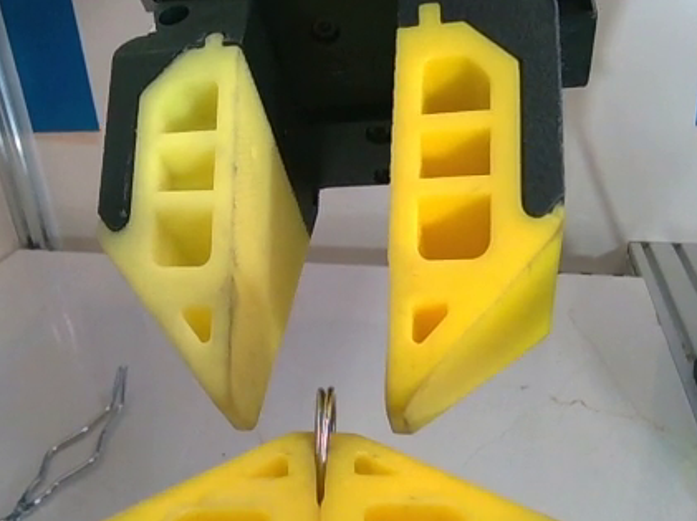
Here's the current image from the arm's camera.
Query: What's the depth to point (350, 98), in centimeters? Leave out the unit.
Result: 14.7
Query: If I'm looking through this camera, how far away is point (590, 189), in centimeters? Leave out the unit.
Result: 67.5
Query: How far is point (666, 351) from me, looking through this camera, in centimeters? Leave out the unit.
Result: 52.1
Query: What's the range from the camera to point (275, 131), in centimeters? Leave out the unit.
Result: 13.0
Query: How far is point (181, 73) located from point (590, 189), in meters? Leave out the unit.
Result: 0.628
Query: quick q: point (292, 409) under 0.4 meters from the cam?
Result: No
